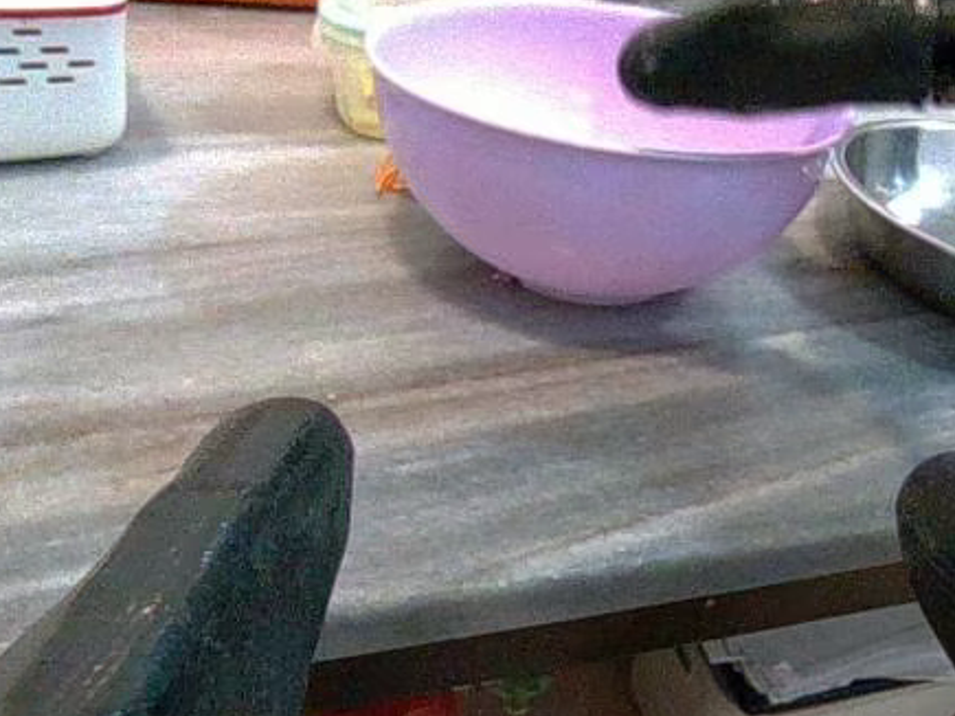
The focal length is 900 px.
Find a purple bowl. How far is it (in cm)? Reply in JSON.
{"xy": [600, 196], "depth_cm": 21.7}
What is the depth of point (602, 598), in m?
0.189
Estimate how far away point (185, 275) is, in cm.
24.7
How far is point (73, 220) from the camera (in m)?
0.263
